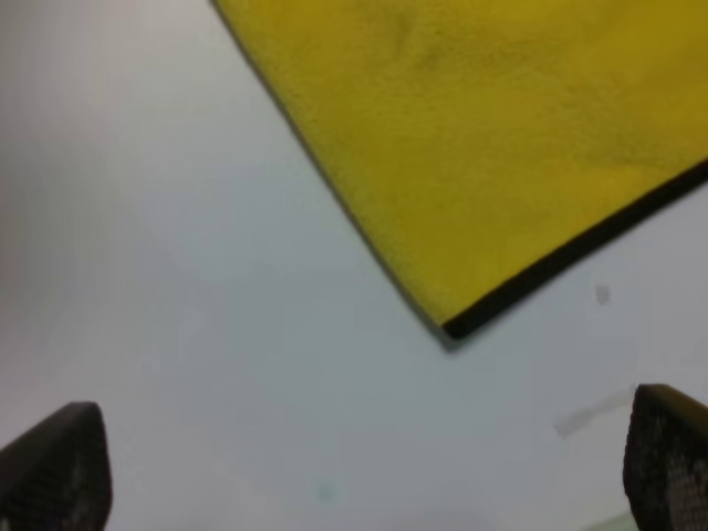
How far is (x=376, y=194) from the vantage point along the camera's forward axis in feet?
0.921

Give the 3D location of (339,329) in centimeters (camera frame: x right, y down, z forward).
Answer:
(-0.7, 2.7, 28.6)

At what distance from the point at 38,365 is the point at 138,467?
57 mm

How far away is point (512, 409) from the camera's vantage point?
0.304 metres

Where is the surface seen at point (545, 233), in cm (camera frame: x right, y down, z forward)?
(8.3, -1.4, 29.5)

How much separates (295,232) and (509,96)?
109mm

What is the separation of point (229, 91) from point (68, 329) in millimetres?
113

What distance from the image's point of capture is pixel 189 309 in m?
0.273

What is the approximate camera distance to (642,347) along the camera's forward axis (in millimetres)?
312

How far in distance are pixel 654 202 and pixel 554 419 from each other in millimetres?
107

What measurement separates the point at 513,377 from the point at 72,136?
20.9 centimetres

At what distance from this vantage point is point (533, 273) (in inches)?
11.64

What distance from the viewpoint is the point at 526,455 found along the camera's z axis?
30.7 cm

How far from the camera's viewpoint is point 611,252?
305mm

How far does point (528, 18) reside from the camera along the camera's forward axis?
28.6 cm

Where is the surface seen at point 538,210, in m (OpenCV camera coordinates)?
(0.079, -0.024, 0.294)

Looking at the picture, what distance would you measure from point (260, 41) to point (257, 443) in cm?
16.4

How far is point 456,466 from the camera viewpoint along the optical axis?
302 millimetres
